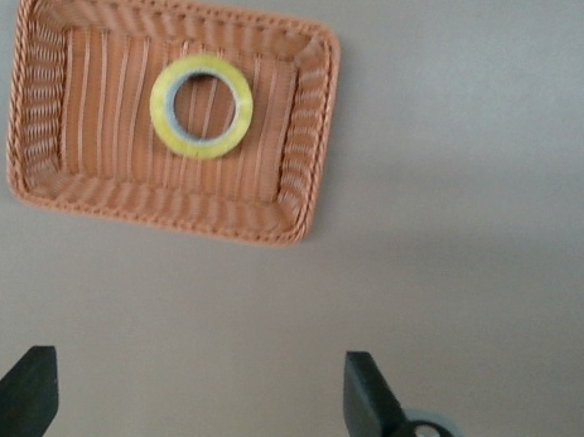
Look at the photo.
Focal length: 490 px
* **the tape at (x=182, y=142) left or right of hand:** Left
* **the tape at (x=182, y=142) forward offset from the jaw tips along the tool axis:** 38 centimeters
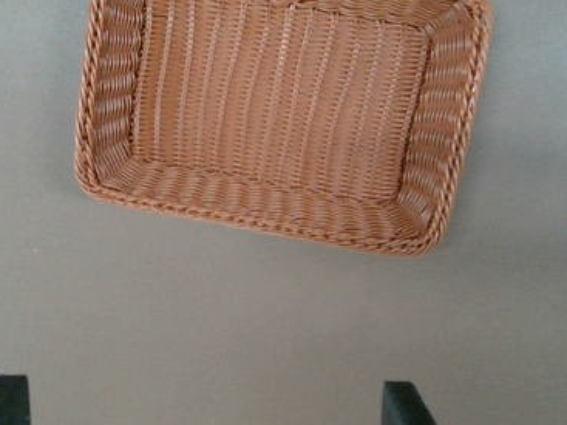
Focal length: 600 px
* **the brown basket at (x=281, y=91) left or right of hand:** Right
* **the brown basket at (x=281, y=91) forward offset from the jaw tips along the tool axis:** 43 centimeters
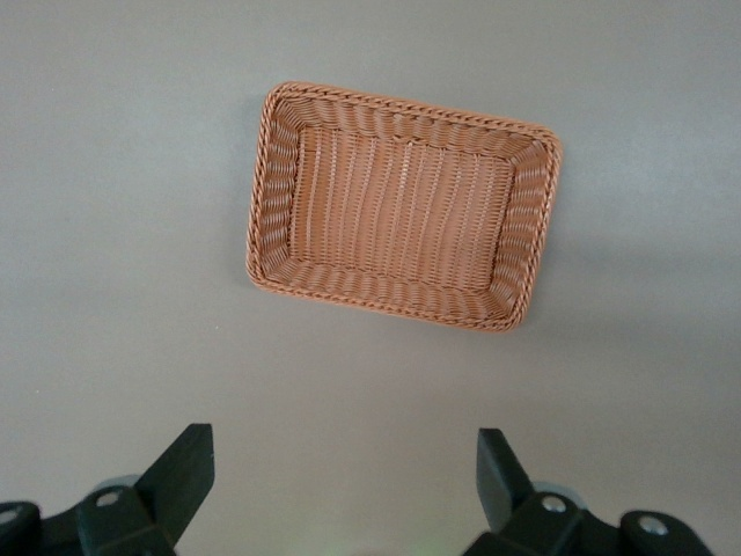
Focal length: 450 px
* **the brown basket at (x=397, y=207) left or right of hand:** Right
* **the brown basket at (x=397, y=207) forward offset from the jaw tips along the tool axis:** 43 centimeters
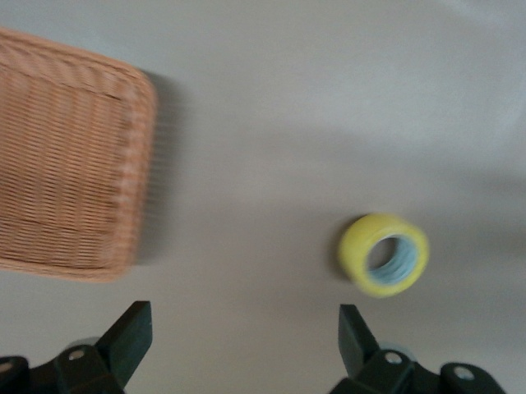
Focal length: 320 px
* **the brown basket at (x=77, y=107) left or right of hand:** Left
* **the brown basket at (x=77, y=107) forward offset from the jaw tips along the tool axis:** 21 centimeters
